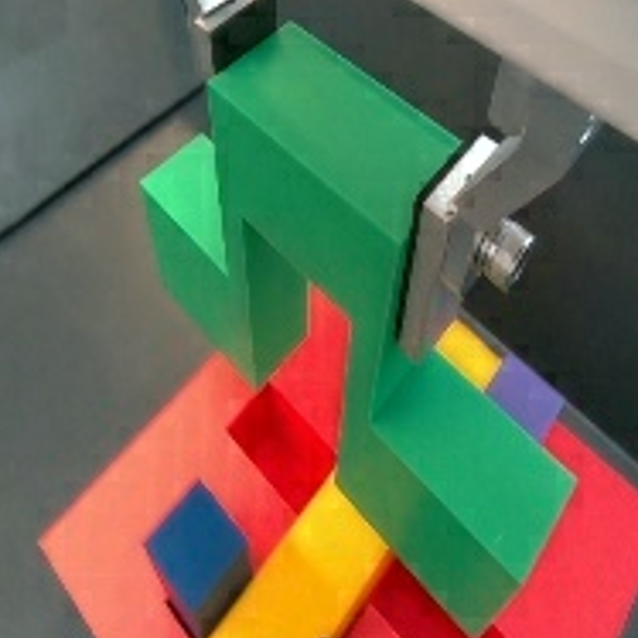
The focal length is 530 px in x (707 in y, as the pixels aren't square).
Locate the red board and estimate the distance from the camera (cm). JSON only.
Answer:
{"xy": [131, 523], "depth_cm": 26.4}

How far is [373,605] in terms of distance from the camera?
27.8 cm

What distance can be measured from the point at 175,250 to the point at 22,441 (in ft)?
0.685

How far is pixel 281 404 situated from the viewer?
12.38 inches

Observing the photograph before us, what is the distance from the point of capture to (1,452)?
0.337 meters

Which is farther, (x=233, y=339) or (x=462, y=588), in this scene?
(x=233, y=339)

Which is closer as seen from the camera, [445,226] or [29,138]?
[445,226]

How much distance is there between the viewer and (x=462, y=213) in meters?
0.106

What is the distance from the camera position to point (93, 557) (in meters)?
0.255

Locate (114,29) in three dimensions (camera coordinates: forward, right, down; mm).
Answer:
(471, -182, -194)

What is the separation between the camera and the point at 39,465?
33.3cm

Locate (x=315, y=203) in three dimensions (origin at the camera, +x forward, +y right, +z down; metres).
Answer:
(0.127, -0.001, -0.021)

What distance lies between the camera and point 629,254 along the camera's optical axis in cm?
31.5

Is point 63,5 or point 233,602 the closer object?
point 233,602

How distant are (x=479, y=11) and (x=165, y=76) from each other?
47.5 centimetres

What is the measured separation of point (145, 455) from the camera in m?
0.282

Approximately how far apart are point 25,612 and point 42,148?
281 millimetres

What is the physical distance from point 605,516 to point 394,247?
0.752 feet
